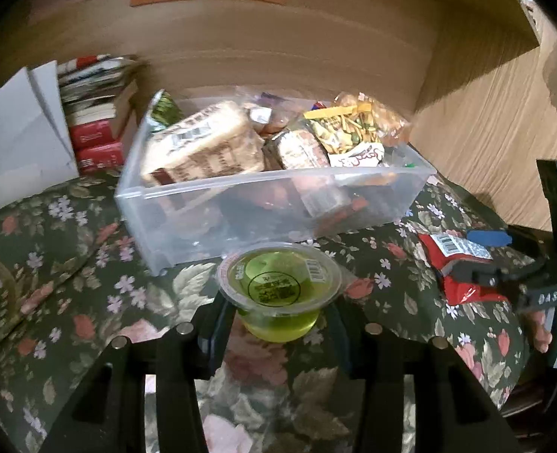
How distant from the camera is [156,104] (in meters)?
0.145

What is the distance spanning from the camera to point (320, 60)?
28.1 centimetres

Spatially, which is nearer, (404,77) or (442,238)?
(442,238)

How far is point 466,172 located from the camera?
0.997 feet

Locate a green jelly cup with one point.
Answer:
(278,279)

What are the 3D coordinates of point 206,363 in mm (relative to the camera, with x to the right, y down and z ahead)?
(-23, 44, 63)

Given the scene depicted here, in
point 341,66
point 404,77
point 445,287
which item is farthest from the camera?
point 404,77

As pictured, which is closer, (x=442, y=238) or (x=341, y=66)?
(x=442, y=238)

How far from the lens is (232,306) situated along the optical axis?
9.3 centimetres

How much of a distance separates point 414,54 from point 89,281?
1.839ft

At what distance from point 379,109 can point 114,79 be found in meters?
0.257

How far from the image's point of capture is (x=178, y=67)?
231 mm

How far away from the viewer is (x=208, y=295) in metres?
0.145

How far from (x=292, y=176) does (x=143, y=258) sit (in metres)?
0.125

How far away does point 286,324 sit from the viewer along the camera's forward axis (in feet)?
0.300

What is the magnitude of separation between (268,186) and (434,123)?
42.1 centimetres

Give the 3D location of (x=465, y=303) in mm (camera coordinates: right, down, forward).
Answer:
(174, 72, 153)

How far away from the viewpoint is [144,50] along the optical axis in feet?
0.630
